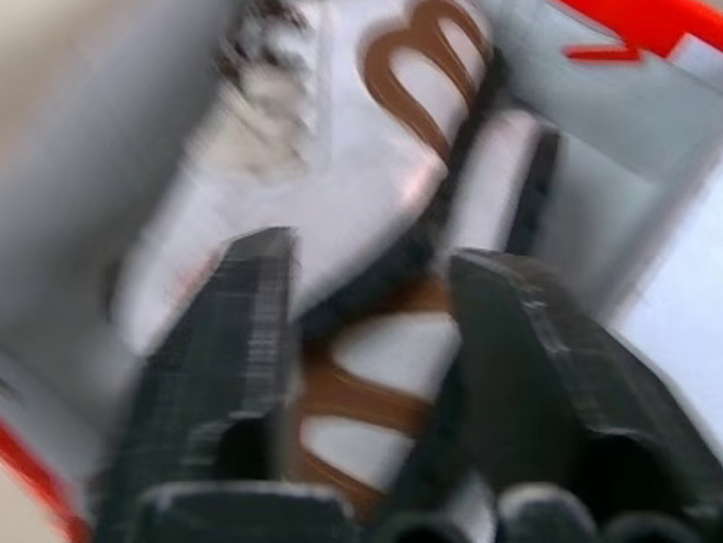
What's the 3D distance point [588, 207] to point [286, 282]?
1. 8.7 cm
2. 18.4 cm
2
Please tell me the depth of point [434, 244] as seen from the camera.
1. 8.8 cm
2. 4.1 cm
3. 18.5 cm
3
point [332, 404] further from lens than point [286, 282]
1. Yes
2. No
1
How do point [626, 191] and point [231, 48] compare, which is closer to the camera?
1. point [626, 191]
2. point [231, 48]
2
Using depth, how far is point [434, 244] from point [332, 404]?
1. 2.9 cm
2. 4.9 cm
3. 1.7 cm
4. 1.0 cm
2
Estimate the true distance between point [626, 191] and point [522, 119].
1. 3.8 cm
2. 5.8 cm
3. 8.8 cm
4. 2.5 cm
2
